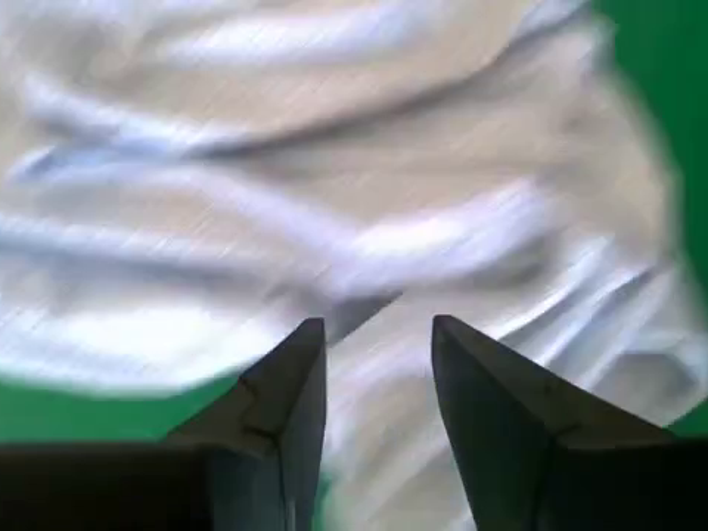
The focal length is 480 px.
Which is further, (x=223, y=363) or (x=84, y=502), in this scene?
(x=223, y=363)

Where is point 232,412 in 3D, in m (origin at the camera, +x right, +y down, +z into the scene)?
(-0.016, 0.020, 0.063)

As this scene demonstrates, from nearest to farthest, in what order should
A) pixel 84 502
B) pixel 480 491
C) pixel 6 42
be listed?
pixel 84 502 < pixel 480 491 < pixel 6 42

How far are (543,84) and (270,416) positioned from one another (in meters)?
0.225

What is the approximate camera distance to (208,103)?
22.1cm

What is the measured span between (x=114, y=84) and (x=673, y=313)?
0.899 feet

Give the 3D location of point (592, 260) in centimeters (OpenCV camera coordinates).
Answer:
(10.9, -0.2, 22.4)

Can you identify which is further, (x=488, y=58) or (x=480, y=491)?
(x=488, y=58)

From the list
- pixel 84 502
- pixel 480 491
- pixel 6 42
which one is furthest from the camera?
pixel 6 42

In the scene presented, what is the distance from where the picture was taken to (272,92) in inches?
8.89

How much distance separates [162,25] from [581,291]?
229 mm

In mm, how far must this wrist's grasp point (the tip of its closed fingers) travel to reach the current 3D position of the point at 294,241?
121

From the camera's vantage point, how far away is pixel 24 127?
0.208 metres

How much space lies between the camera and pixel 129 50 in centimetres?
21.5

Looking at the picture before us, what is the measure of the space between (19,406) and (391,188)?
193mm

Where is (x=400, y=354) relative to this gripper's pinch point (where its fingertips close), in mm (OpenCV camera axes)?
(15, 22, 109)

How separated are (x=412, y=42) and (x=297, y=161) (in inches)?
3.04

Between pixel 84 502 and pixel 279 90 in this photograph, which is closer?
pixel 84 502

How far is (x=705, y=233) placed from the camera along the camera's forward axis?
0.720 ft

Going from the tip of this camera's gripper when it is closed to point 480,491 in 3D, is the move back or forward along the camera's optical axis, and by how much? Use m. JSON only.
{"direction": "back", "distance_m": 0.028}

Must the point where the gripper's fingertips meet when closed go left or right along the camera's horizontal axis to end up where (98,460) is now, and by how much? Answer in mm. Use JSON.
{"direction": "left", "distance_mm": 24}

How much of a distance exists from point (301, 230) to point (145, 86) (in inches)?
3.82

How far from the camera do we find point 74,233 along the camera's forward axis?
209 mm

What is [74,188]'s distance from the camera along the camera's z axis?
0.211 meters

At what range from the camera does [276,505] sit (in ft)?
0.206

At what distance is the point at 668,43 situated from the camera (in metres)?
0.230

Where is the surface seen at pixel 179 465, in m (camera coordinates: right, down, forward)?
(-0.013, 0.014, 0.034)
